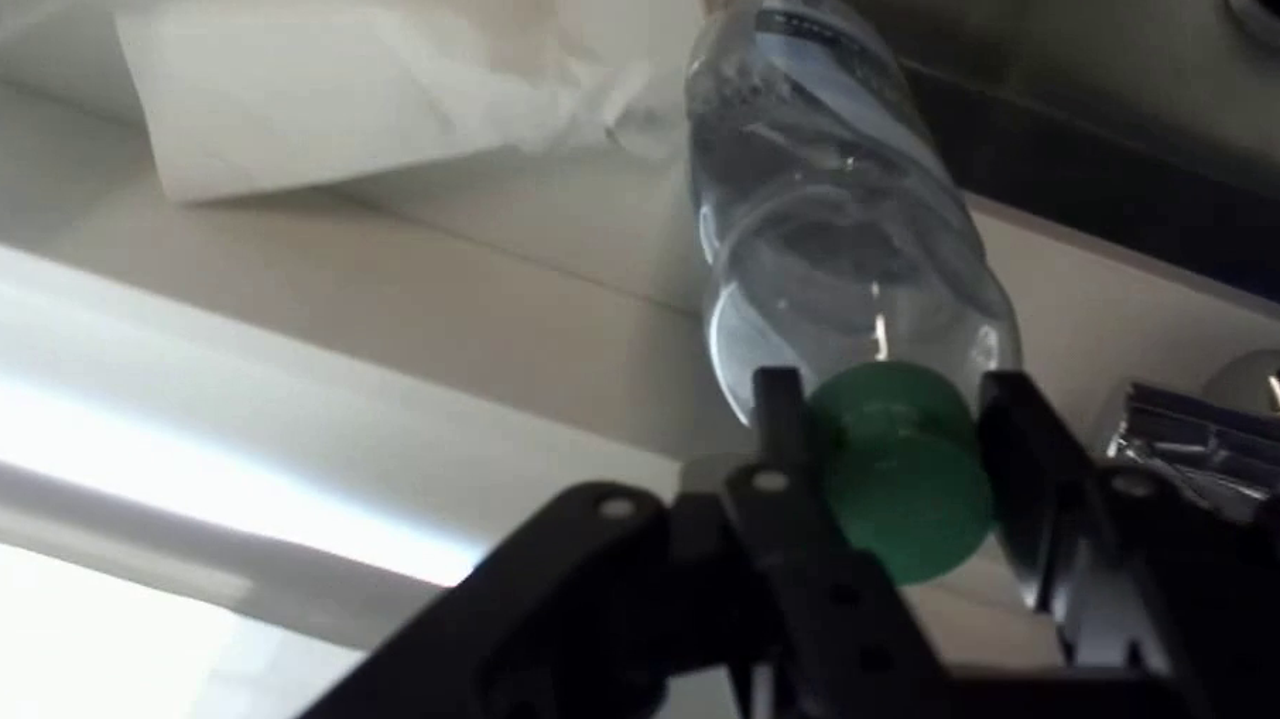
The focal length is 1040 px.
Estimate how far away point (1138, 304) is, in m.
0.460
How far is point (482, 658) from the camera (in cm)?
9.4
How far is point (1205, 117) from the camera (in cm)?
58.6
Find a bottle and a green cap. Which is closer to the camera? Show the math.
Bottle: pixel (854, 294), depth ≈ 18.1 cm
Green cap: pixel (910, 495), depth ≈ 14.6 cm
Comparison: 14.6 < 18.1
Answer: green cap
